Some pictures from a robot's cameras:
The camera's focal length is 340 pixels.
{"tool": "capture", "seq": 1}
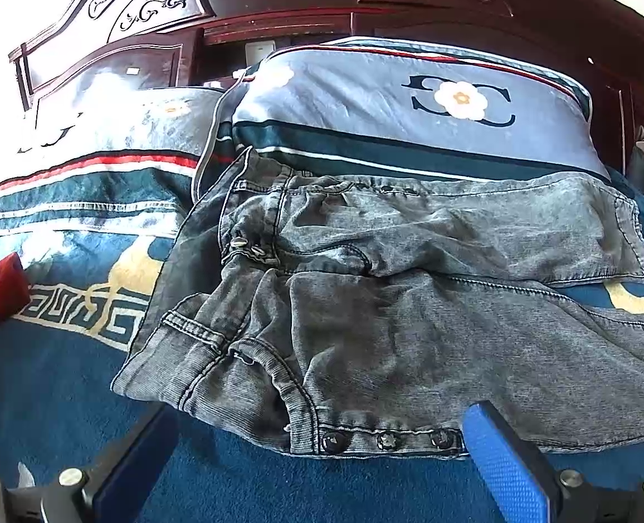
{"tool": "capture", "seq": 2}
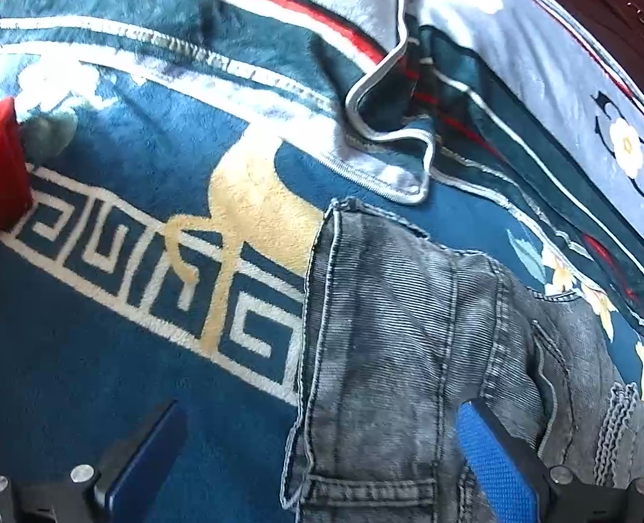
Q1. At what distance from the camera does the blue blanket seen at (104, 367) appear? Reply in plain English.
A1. The distance between the lens and the blue blanket seen at (104, 367) is 5.2 in.

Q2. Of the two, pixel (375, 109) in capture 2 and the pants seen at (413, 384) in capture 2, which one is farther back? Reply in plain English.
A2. Comparing the pants seen at (413, 384) in capture 2 and pixel (375, 109) in capture 2, the more distant object is pixel (375, 109) in capture 2.

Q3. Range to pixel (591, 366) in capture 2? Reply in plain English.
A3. Pixel (591, 366) in capture 2 has a depth from the camera of 9.2 in.

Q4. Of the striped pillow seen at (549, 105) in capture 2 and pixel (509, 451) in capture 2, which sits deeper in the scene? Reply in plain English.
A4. Given the striped pillow seen at (549, 105) in capture 2 and pixel (509, 451) in capture 2, the farther one from the lens is the striped pillow seen at (549, 105) in capture 2.

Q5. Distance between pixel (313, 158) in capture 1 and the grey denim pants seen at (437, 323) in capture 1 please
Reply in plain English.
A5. distance from pixel (313, 158) in capture 1 to the grey denim pants seen at (437, 323) in capture 1 is roughly 11.2 in

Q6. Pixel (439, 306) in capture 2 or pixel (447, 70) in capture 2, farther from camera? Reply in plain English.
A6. Looking at pixel (439, 306) in capture 2 and pixel (447, 70) in capture 2, the one further back is pixel (447, 70) in capture 2.

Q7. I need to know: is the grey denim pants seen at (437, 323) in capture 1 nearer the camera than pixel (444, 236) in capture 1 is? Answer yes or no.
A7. Yes

